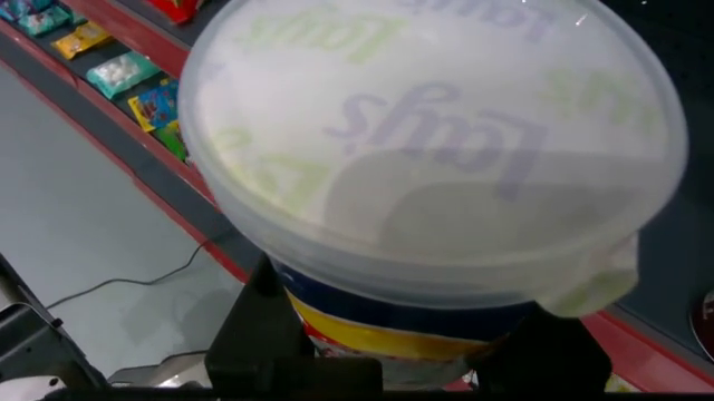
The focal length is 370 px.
The photo places the surface at 75,98 at a depth of one hundred forty-eight centimetres.
From the lens, the surface at 74,279 is about one hundred twenty-three centimetres away.
The depth of the surface at 216,261 is one hundred twenty-two centimetres.
